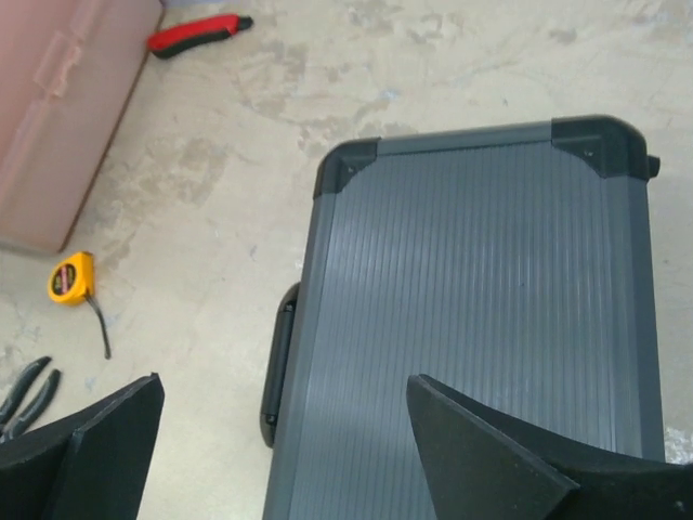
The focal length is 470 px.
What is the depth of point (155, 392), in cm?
13.3
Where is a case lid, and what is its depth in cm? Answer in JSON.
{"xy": [485, 314], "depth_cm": 27.2}
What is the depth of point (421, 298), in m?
0.291
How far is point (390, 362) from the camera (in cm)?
28.6
